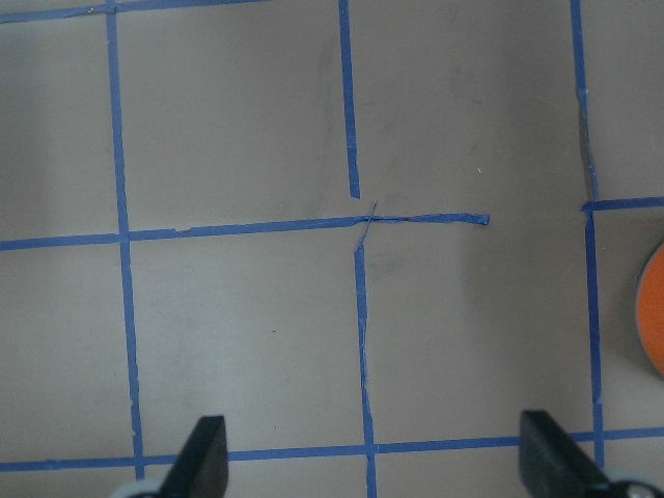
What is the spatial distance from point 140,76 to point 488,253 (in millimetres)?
404

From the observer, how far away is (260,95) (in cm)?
49.8

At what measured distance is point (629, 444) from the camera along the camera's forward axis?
0.496 meters

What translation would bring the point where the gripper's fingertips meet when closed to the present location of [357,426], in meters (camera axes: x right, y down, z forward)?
(0.013, 0.126, 0.342)

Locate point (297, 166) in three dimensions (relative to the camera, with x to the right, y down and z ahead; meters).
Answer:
(-0.037, -0.087, 0.498)

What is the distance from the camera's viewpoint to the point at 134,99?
0.501 m

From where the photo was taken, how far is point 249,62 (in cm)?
49.7

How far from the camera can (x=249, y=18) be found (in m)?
0.496

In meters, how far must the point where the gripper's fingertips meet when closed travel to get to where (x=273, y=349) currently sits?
0.353

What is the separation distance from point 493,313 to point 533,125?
0.198 metres

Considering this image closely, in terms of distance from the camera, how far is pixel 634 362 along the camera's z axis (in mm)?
494

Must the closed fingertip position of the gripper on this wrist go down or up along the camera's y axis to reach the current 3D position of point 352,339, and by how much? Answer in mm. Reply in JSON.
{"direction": "down", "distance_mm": 35}

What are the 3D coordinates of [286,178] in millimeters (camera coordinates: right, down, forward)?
(-48, -74, 499)

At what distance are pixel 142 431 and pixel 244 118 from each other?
0.345 metres

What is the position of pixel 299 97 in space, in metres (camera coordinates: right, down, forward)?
(-0.035, -0.159, 0.497)

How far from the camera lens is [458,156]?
49.4 centimetres

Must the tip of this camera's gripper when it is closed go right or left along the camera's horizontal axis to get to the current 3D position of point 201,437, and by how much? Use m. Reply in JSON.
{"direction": "left", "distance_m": 0.048}

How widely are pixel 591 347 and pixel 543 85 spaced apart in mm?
273

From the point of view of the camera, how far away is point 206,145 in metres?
0.500

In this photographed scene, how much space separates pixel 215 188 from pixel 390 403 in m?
0.288

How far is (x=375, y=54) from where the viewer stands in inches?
19.43

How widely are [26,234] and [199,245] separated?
185 mm
